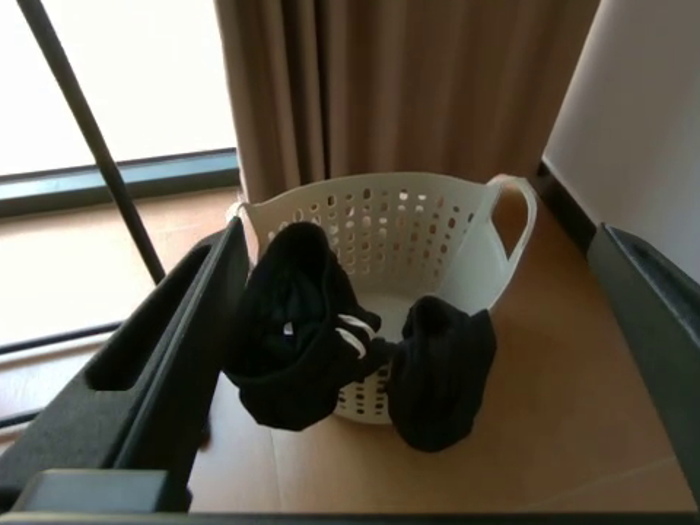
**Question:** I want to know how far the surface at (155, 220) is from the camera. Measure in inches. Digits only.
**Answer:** 52.2

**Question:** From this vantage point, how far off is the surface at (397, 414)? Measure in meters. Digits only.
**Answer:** 0.683

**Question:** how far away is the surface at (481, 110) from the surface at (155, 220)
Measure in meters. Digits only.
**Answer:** 0.925

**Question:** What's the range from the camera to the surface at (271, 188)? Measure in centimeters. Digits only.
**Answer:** 123.0

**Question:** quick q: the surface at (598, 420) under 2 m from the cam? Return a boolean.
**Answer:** true

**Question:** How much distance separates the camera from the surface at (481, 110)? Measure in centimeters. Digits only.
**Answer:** 123.2

